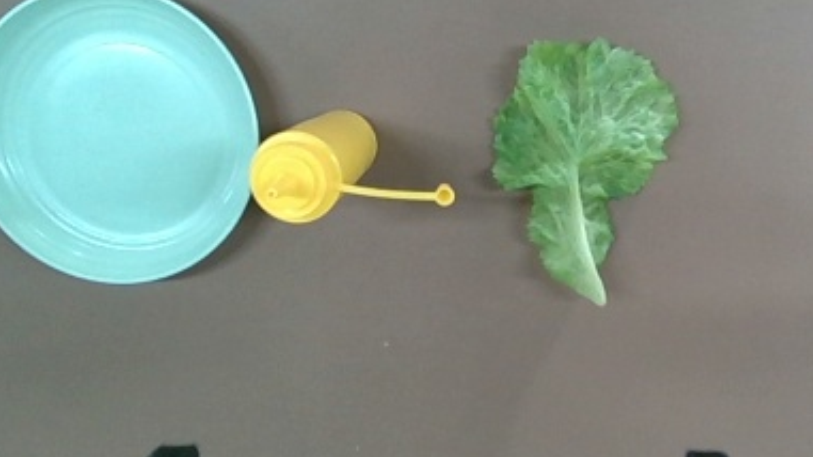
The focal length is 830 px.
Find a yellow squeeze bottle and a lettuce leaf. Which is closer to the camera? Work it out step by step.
Yellow squeeze bottle: at (312, 165), depth ≈ 41.4 cm
Lettuce leaf: at (587, 122), depth ≈ 54.0 cm
Comparison: 41.4 < 54.0
Answer: yellow squeeze bottle
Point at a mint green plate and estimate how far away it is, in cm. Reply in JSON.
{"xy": [107, 118], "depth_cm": 55.6}
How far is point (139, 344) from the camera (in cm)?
58.6
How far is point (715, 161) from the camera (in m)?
0.560
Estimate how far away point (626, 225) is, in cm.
56.8
